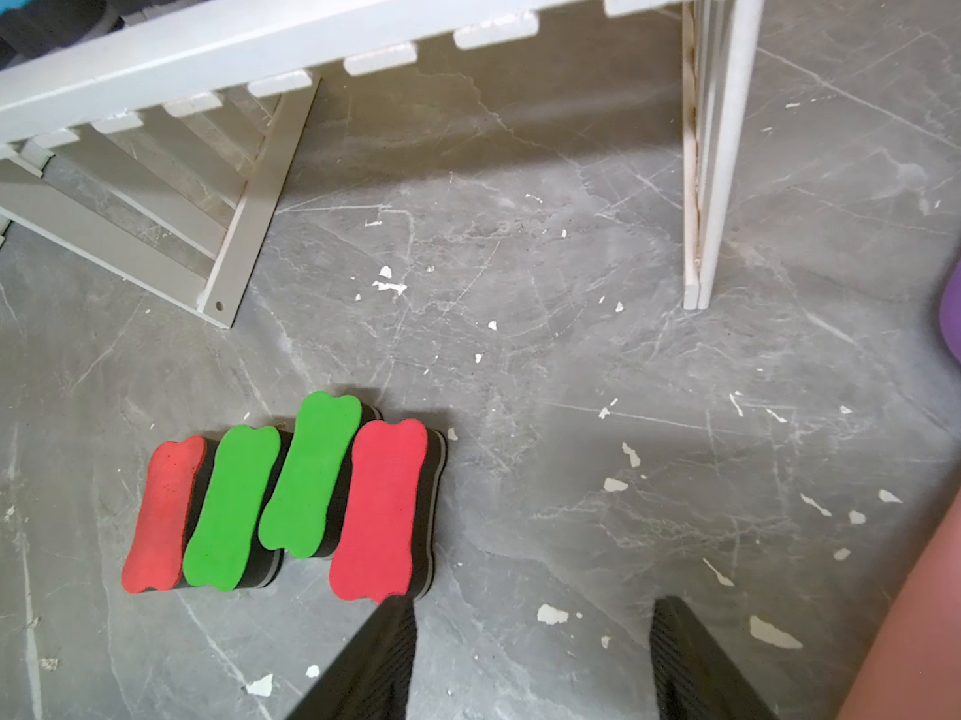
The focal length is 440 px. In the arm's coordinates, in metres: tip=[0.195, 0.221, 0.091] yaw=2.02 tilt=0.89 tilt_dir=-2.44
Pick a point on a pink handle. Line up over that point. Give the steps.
Pink handle: at (918, 688)
Where the gripper would land: (590, 595)
Gap right in the picture ≈ 0.096 m
Gap up in the picture ≈ -0.018 m
Picture right, in the arm's axes = (cos(yaw), sin(yaw)) = (cos(2.02), sin(2.02)) = (-0.434, 0.901)
Picture up, in the arm's axes = (-sin(yaw), cos(yaw)) = (-0.901, -0.434)
Move = gap right × picture right + gap up × picture up = 0.096 × (-0.434, 0.901) + (-0.018) × (-0.901, -0.434) = (-0.025, 0.094) m
Target = tip + move = (0.195, 0.221) + (-0.025, 0.094) = (0.170, 0.315) m
Length of the move = √((-0.025)² + 0.094²) = 0.097 m
Lined up before the move (within 0.02 m)? 0.097 ≥ 0.02, so no
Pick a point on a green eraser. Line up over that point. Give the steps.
Green eraser: at (304, 514)
Where the gripper would land: (590, 595)
Gap right in the picture ≈ -0.127 m
Gap up in the picture ≈ 0.028 m
Picture right, in the arm's axes = (cos(yaw), sin(yaw)) = (cos(2.02), sin(2.02)) = (-0.434, 0.901)
Picture up, in the arm's axes = (-sin(yaw), cos(yaw)) = (-0.901, -0.434)
Move = gap right × picture right + gap up × picture up = -0.127 × (-0.434, 0.901) + 0.028 × (-0.901, -0.434) = (0.030, -0.127) m
Target = tip + move = (0.195, 0.221) + (0.030, -0.127) = (0.225, 0.094) m
Length of the move = √(0.030² + (-0.127)²) = 0.130 m
Lined up before the move (within 0.02 m)? 0.130 ≥ 0.02, so no
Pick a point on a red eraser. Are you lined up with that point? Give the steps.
Red eraser: at (382, 560)
Where the gripper would land: (590, 595)
Gap right in the picture ≈ -0.082 m
Gap up in the picture ≈ 0.011 m
Picture right, in the arm's axes = (cos(yaw), sin(yaw)) = (cos(2.02), sin(2.02)) = (-0.434, 0.901)
Picture up, in the arm's axes = (-sin(yaw), cos(yaw)) = (-0.901, -0.434)
Move = gap right × picture right + gap up × picture up = -0.082 × (-0.434, 0.901) + 0.011 × (-0.901, -0.434) = (0.026, -0.079) m
Target = tip + move = (0.195, 0.221) + (0.026, -0.079) = (0.221, 0.142) m
Length of the move = √(0.026² + (-0.079)²) = 0.083 m
Lined up (within 0.02 m)? 0.083 ≥ 0.02, so no
